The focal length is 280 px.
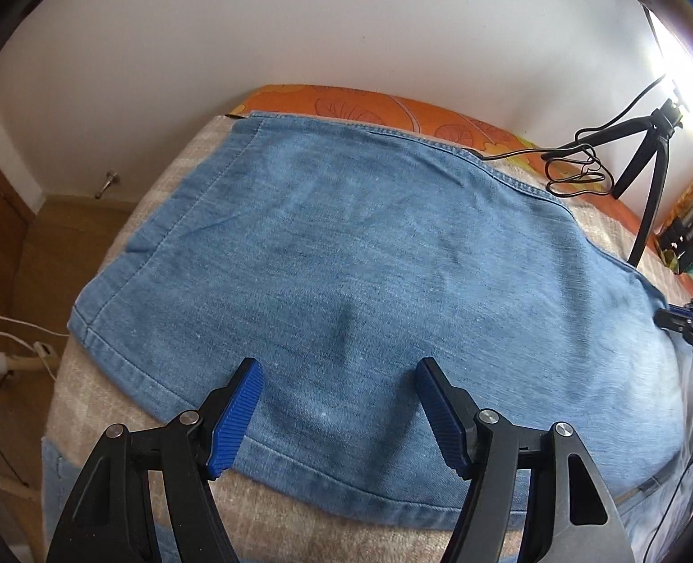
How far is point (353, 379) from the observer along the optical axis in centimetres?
11.0

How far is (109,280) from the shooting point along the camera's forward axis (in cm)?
13.0

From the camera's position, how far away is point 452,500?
84mm

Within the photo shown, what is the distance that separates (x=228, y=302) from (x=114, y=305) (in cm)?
8.0

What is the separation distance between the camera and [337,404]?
4.17 inches

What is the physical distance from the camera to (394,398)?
108 mm

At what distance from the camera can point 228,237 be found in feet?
0.482

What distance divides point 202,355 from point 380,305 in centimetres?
8.7

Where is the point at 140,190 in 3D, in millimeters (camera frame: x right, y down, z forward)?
(-503, -233, 515)

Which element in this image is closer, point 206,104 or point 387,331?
point 387,331

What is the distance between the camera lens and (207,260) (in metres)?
0.140

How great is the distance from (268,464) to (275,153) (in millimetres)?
194

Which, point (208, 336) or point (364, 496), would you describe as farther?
point (208, 336)

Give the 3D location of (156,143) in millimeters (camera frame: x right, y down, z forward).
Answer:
(-353, -266, 381)

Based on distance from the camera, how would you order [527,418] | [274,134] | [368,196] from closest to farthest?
[527,418], [368,196], [274,134]

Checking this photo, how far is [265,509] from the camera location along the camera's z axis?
8.6 centimetres

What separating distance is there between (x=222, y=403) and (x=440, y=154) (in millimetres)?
203

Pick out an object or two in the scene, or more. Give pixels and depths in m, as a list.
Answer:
- orange sheet (345, 99): 0.248 m
